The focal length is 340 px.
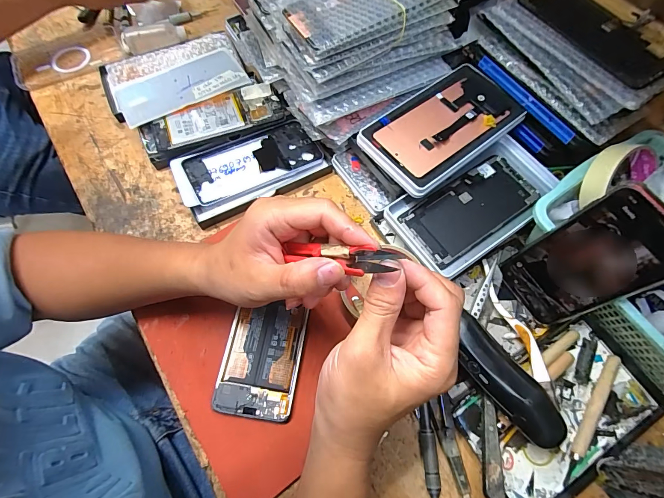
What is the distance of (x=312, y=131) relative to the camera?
16.37 inches

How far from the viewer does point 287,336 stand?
1.123 feet

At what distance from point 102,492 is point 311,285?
279mm

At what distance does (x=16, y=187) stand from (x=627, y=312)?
94.6cm

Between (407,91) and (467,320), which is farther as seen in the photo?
(407,91)

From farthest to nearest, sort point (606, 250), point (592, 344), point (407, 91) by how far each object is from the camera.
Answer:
point (407, 91) > point (592, 344) > point (606, 250)

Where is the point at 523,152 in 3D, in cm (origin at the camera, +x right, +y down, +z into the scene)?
(22.5, -11.4, 40.3)

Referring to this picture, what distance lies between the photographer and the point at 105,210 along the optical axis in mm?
406

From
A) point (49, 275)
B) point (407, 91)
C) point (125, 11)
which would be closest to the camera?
point (49, 275)

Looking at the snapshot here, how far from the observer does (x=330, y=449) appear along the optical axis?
0.720 ft

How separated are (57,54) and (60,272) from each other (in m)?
0.395

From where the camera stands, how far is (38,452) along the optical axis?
0.291m

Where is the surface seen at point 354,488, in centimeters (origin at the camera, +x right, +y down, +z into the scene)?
(1.4, 15.3, 21.8)

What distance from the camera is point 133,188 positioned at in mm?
420

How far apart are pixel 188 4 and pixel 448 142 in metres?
0.500

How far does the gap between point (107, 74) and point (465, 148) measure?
0.483 m

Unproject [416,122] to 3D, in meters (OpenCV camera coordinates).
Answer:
(0.095, -0.142, 0.384)

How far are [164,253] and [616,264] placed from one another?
37.4cm

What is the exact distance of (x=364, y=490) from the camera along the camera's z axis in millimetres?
222

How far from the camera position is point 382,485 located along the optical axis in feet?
0.994

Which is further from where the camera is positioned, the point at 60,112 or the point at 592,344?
the point at 60,112

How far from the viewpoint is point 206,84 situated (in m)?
0.454

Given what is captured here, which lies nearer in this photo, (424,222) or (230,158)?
(424,222)
